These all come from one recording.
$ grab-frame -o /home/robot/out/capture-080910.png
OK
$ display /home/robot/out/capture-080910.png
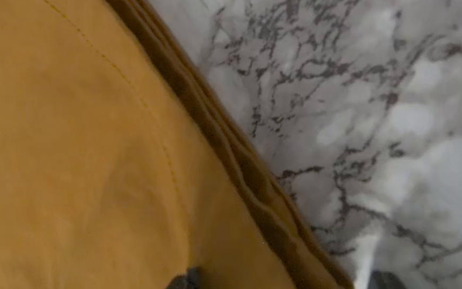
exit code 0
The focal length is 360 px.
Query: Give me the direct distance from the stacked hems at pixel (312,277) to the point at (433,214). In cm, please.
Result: about 3.4 cm
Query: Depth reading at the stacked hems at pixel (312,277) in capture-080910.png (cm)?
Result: about 9.6 cm
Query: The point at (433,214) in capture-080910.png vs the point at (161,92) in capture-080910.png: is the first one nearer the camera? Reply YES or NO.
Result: YES
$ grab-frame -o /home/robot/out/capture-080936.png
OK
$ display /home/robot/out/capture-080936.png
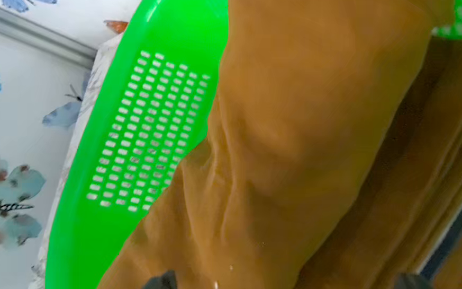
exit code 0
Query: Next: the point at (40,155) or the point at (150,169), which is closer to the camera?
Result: the point at (150,169)
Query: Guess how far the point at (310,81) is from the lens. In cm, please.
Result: about 12.0 cm
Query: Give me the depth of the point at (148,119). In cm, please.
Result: about 31.4 cm
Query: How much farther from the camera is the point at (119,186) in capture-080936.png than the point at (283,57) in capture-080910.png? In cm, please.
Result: 21.3 cm
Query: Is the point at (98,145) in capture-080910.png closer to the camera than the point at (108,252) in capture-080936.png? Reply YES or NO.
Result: YES
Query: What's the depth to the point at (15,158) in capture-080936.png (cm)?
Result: about 67.4 cm
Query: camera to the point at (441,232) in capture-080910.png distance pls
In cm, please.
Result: about 8.4 cm
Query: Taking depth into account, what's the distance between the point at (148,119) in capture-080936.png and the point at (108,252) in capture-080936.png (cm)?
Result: about 10.0 cm
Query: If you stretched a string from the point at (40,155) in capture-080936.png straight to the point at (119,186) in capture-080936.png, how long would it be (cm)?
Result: about 46.2 cm
